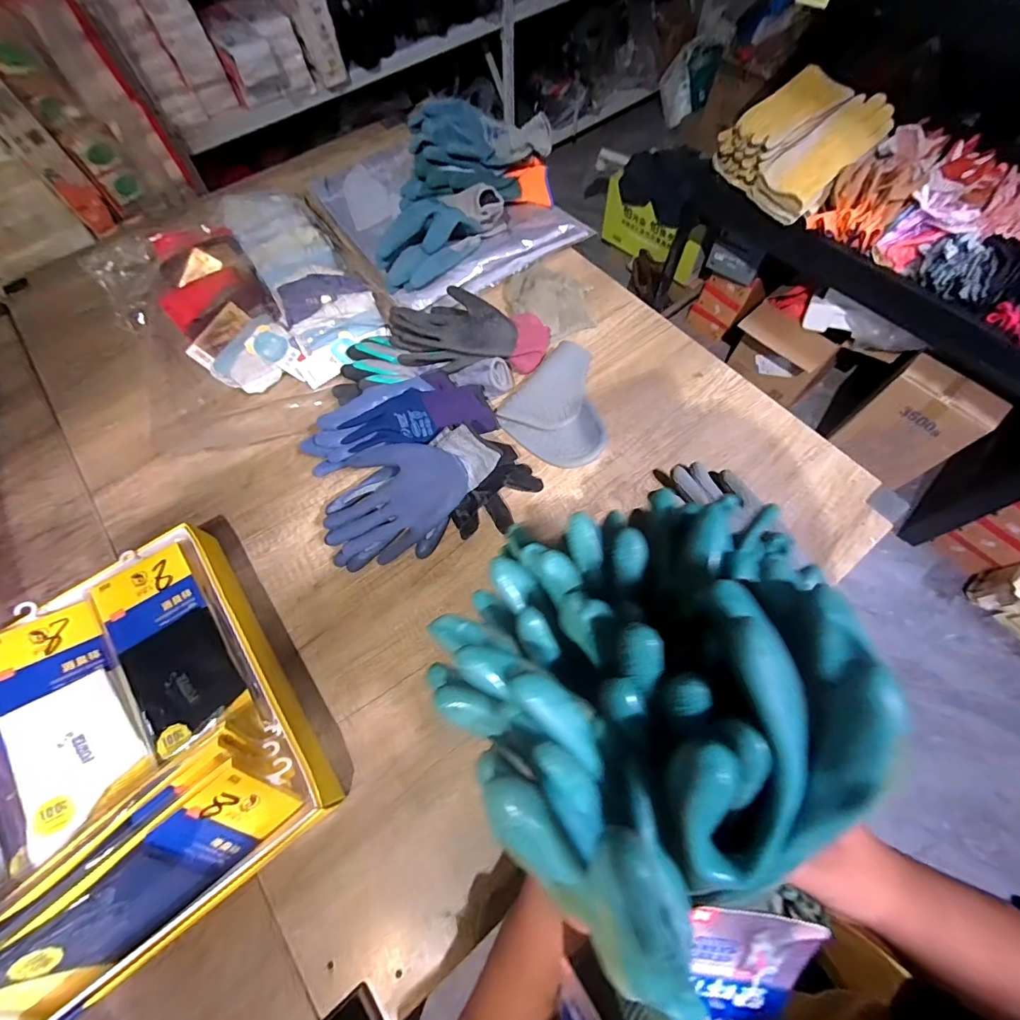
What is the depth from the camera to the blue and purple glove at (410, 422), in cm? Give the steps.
Opposite edges: (300, 444), (485, 396)
Physical span across the line of sight ≈ 24.7 cm
Span in the image = sqrt((485 - 300)^2 + (444 - 396)^2) = 191 px
Focal length ≈ 450 px
Distance from the camera = focal length * physical span / span in the image = 450 * 24.7 / 191 = 58.2 cm
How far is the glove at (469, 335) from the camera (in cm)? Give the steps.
Opposite edges: (388, 325), (550, 332)
Physical span across the line of sight ≈ 23.2 cm
Span in the image = sqrt((550 - 388)^2 + (332 - 325)^2) = 162 px
Distance from the camera = focal length * physical span / span in the image = 450 * 23.2 / 162 = 64.4 cm
